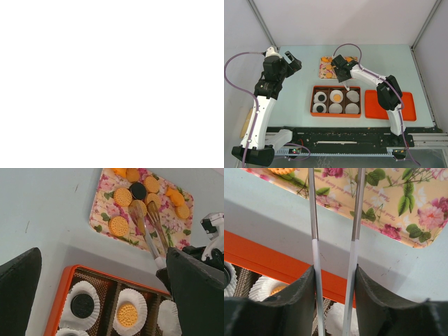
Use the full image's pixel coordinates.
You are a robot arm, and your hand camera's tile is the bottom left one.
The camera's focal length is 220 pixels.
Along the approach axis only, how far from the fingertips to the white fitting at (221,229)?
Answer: 12.7 centimeters
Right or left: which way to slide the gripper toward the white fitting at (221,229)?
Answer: right
